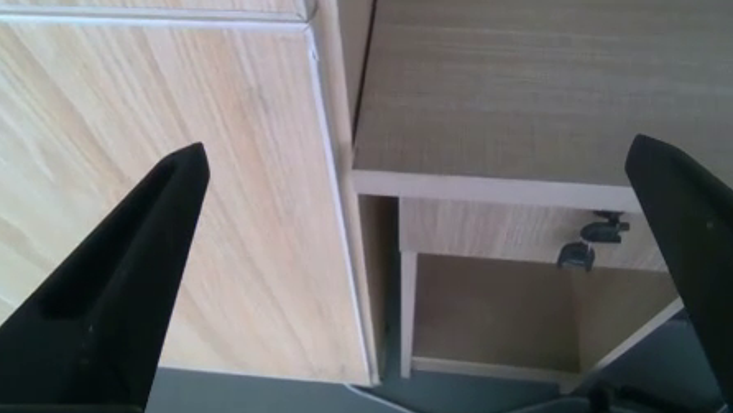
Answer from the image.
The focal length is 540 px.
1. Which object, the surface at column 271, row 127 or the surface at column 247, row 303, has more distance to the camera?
The surface at column 247, row 303 sits farther back.
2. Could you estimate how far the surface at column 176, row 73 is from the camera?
Looks like 28.6 cm.
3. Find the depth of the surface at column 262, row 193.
It's about 38.9 cm away.
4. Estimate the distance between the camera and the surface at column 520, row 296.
It's roughly 90.4 cm from the lens.
